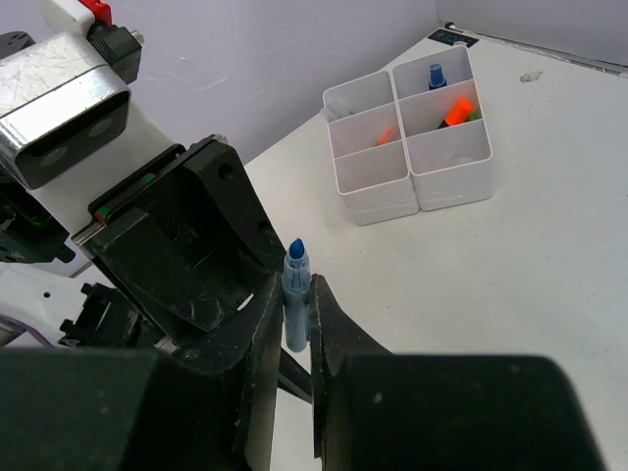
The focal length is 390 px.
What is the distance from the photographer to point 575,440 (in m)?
0.03

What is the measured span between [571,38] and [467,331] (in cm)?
51.4

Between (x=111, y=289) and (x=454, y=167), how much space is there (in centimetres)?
43.2

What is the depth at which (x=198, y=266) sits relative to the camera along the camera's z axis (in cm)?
19.0

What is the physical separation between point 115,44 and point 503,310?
0.41 m

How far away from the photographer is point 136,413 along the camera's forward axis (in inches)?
1.30

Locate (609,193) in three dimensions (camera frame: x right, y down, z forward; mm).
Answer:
(335, -54, 431)

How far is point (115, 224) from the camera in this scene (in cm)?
14.4

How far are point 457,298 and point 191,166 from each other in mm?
355

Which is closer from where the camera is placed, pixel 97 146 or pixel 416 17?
pixel 97 146

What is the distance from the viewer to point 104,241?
0.457ft

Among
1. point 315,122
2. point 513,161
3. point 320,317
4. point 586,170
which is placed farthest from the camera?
point 315,122

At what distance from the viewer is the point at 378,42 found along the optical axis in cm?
77.9

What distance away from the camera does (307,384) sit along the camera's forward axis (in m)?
0.18

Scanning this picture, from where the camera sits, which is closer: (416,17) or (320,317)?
(320,317)

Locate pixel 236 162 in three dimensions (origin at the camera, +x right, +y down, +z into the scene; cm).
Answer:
(-3.4, -3.5, 17.1)

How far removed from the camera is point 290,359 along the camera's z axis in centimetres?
17.5

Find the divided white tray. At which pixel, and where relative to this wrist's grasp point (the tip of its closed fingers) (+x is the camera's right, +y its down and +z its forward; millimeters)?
(450, 186), offset (175, -84, 324)
